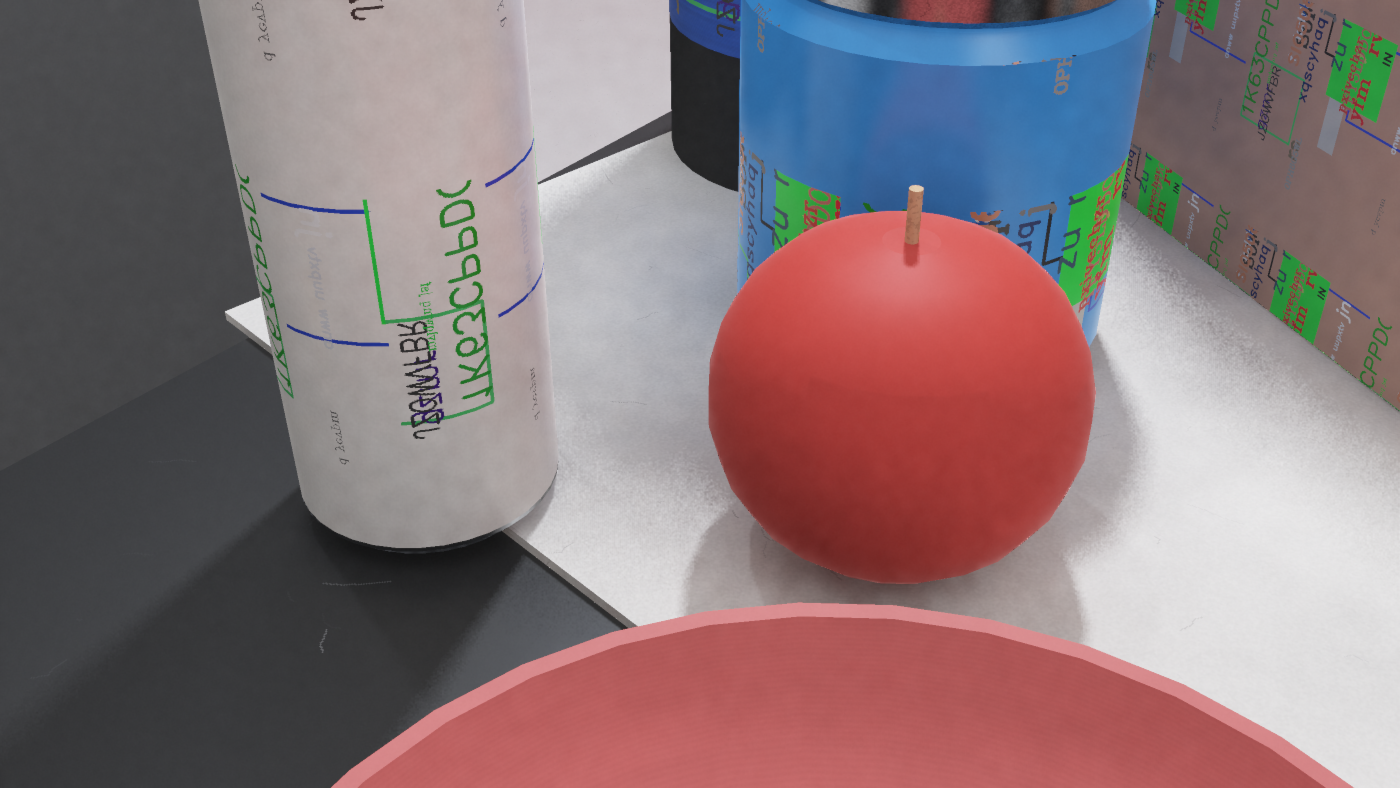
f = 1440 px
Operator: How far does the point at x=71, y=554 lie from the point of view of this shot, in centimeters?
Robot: 28.9 cm.
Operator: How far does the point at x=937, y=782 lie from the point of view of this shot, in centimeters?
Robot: 21.6 cm.
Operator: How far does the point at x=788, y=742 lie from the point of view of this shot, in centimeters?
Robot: 21.8 cm.
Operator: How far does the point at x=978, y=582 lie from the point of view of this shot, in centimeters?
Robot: 27.8 cm.
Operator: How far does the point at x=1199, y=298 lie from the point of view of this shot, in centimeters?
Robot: 36.3 cm.
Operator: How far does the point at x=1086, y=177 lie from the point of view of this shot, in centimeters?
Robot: 29.6 cm.
